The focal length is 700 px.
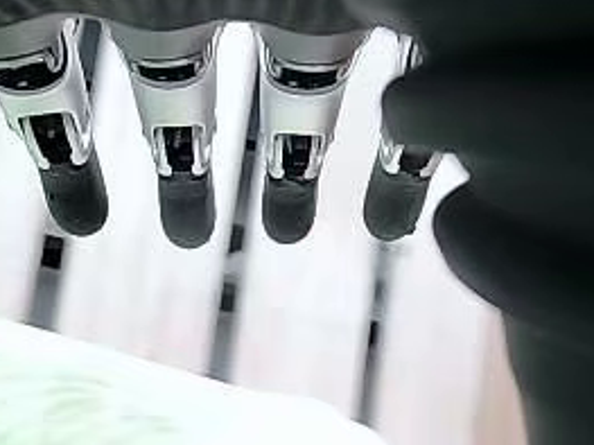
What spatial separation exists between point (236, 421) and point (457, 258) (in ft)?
0.578

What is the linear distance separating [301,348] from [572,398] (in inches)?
10.38

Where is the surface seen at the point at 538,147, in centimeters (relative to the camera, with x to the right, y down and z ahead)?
(1.6, -0.5, 5.3)

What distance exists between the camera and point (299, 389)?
1.024ft

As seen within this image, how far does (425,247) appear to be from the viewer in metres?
0.362

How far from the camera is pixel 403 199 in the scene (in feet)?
0.551

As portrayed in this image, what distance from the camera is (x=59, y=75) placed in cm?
13.5

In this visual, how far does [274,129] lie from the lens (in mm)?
161

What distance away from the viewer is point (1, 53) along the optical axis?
4.70 inches

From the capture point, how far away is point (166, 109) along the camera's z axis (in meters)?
0.151

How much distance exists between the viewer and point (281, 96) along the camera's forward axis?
0.502ft

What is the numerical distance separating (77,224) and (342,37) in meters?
0.073

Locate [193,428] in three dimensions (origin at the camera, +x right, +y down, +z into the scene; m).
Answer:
(-0.033, 0.065, 0.218)

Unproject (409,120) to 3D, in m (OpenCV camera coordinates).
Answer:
(0.009, -0.008, 0.066)

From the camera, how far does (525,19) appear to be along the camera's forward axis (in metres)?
0.054
